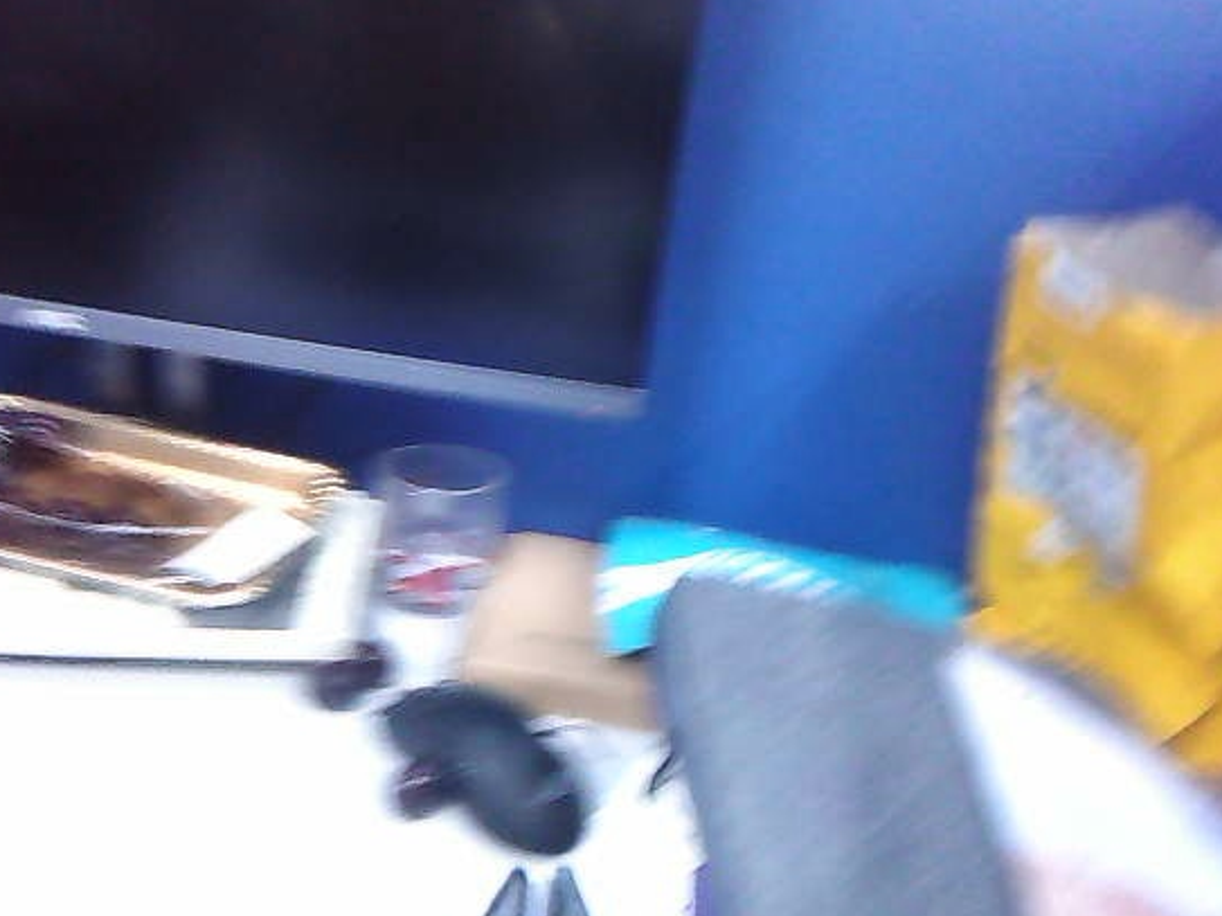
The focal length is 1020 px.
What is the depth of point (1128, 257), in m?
0.53
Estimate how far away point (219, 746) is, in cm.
51.4
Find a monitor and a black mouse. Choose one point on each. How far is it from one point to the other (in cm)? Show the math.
Monitor: pixel (383, 163), depth ≈ 51.9 cm
Black mouse: pixel (469, 743), depth ≈ 49.5 cm
Difference in the image plane ≈ 29.2 cm
Depth difference = 51.9 - 49.5 = 2.4 cm
Distance = sqrt(difference in the image plane^2 + depth difference^2) = sqrt(29.2^2 + 2.4^2) = 29.3 cm
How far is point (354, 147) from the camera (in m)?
0.52
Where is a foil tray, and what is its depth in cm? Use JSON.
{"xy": [248, 478], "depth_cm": 61.7}
